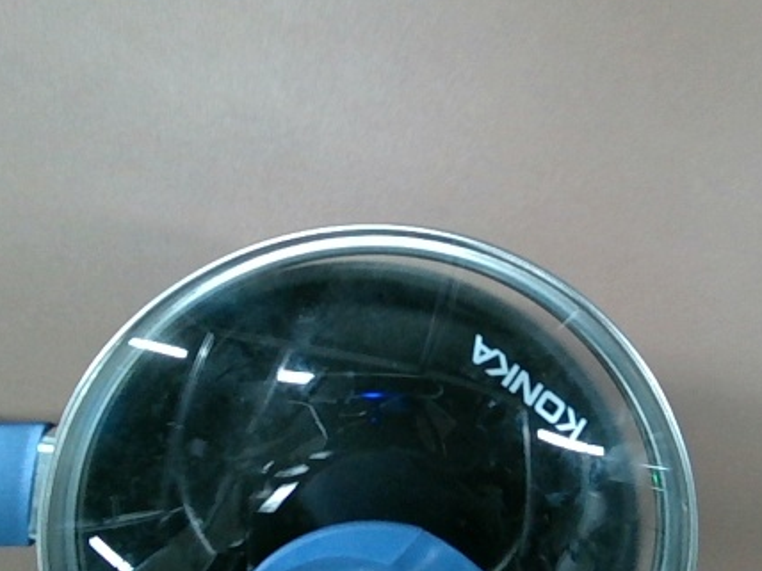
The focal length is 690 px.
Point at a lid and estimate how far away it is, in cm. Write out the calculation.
Pixel: (351, 372)
Edges: (57, 440), (683, 448)
Span in the image = √((683 − 57)² + (448 − 440)²) = 626 px
Real span ≈ 16.5 cm
Depth = focal length × real span ÷ span in the image = 690 × 16.5 ÷ 626 = 18.2 cm
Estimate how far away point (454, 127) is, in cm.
27.4
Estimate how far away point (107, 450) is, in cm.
18.0
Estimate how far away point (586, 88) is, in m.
0.28
